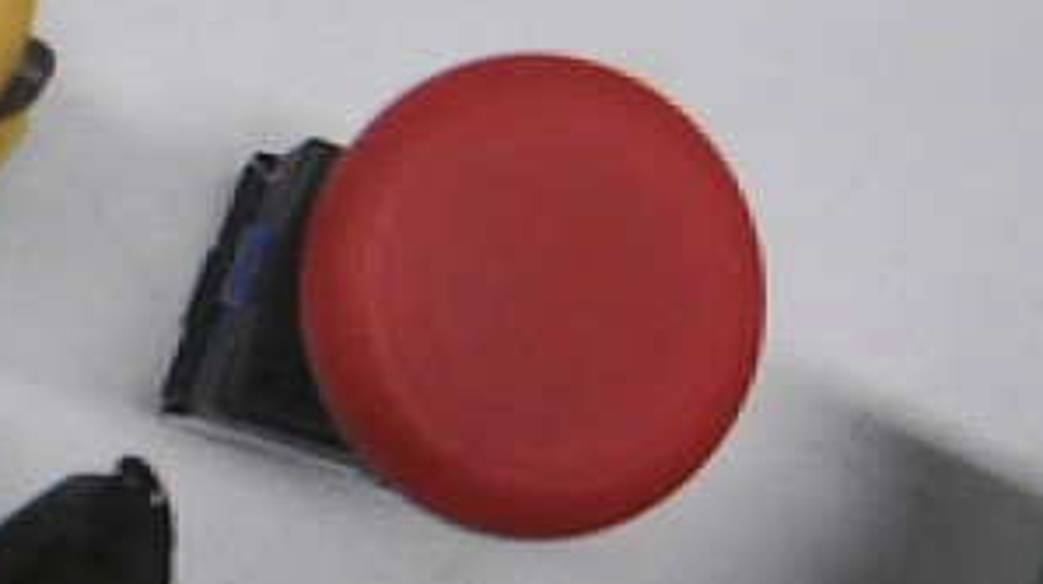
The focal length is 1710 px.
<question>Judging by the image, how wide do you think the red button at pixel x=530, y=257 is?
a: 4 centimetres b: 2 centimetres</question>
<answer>a: 4 centimetres</answer>
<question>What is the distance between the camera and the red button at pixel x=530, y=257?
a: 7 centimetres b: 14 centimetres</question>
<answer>b: 14 centimetres</answer>
